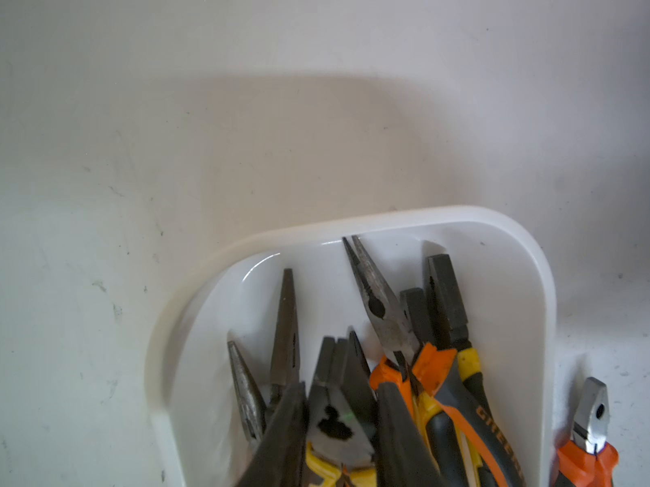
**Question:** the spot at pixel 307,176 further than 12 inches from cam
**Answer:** no

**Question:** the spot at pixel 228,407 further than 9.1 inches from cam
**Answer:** no

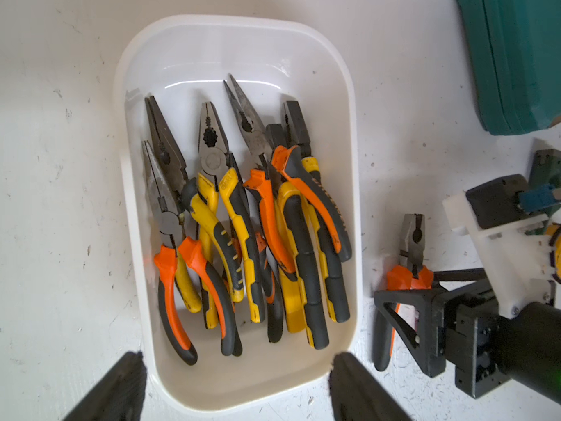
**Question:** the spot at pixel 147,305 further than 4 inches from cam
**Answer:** yes

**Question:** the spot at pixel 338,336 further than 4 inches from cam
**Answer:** yes

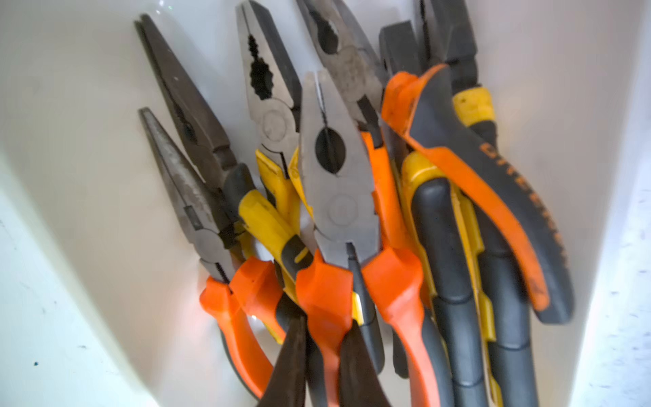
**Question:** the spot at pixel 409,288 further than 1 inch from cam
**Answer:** yes

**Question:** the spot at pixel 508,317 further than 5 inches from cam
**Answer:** no

